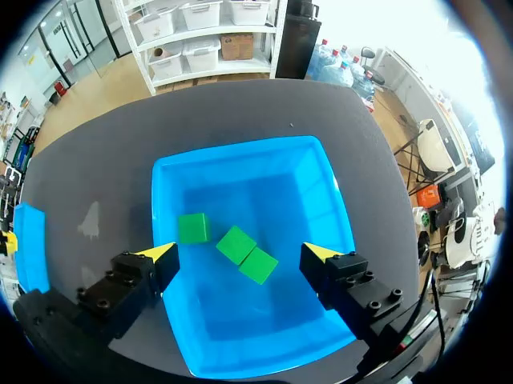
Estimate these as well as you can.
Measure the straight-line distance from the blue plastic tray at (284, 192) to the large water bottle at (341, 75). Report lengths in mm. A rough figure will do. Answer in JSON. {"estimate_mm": 1267}
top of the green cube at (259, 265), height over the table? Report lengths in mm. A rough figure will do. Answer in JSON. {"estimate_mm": 38}
